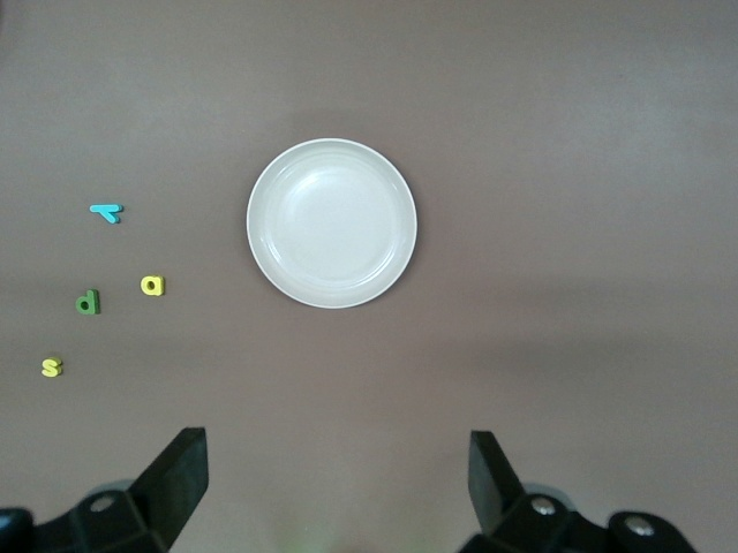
distance from camera to the beige plate at (333, 224), in mm? Use a full sentence.
Along the camera's viewing axis, the beige plate at (333, 224) is 541 millimeters out.
Give me the in-plane correction for aiming the gripper at the beige plate at (333, 224). (in mm) Use a full sentence.
For the TCP to aim directly at the beige plate at (333, 224), the required in-plane correction is 32 millimeters left and 81 millimeters up.
